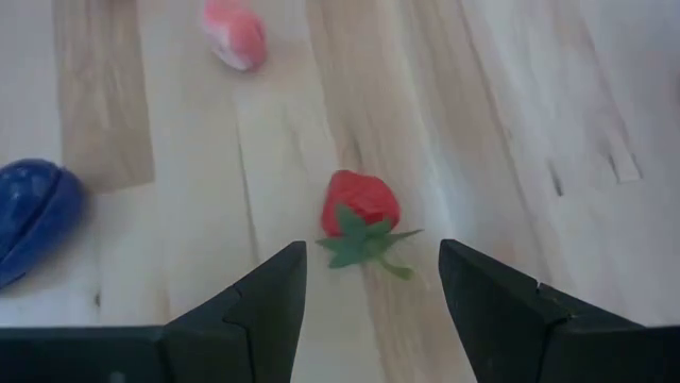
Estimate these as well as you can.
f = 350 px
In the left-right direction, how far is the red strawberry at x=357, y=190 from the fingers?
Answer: Left 0.5 centimeters.
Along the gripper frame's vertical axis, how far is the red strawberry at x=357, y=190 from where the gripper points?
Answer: Up 1.0 centimeters.
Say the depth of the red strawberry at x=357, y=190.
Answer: Around 13.3 centimeters.
